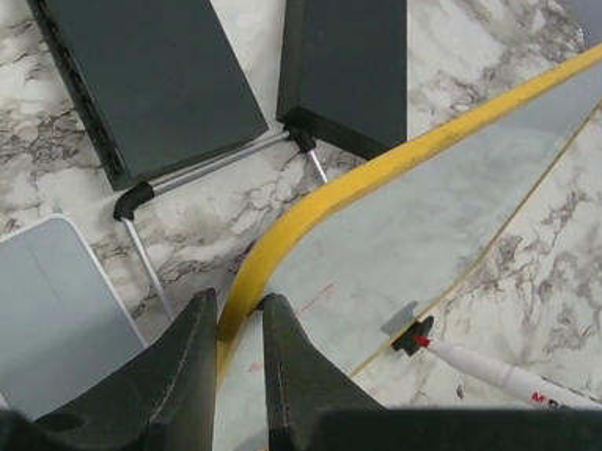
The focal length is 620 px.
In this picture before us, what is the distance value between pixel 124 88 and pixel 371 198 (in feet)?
0.682

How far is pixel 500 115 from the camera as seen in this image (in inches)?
7.82

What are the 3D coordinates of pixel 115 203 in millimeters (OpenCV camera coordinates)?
(-99, -12, 323)

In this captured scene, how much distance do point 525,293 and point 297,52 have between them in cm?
29.2

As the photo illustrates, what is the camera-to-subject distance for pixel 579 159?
2.171ft

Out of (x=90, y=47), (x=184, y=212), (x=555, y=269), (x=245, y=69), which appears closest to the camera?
(x=90, y=47)

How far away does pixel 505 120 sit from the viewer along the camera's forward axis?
0.682 ft

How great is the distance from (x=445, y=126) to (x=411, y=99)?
13.65 inches

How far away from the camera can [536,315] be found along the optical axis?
0.541 m

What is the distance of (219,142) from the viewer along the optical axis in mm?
350

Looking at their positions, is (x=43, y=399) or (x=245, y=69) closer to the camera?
(x=43, y=399)

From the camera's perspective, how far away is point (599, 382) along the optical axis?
1.891 feet

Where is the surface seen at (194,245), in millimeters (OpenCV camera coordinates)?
(-61, 12, 349)

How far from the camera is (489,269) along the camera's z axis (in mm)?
516

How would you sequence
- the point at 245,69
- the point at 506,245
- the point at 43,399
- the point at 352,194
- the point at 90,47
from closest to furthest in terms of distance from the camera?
the point at 352,194 → the point at 43,399 → the point at 90,47 → the point at 245,69 → the point at 506,245

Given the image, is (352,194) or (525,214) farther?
(525,214)

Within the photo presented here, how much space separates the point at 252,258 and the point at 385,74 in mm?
352

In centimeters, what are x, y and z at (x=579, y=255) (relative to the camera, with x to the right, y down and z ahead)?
(27.0, 2.9, 61.1)

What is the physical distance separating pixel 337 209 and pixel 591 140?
640 mm

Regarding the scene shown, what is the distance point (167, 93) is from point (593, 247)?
1.578 ft

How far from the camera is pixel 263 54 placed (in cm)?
41.9

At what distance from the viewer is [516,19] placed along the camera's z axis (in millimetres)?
655

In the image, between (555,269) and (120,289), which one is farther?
(555,269)
